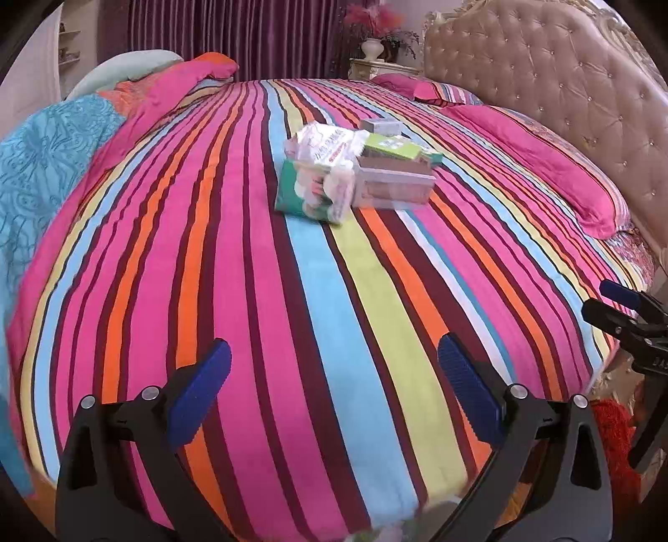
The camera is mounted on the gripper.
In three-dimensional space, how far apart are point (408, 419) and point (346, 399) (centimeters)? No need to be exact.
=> approximately 4 cm
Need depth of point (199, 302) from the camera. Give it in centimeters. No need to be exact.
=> approximately 17 cm
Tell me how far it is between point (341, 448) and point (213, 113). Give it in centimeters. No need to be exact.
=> approximately 71 cm
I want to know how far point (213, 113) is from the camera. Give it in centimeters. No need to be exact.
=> approximately 51 cm
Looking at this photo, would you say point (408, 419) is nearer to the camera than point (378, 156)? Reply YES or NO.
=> YES
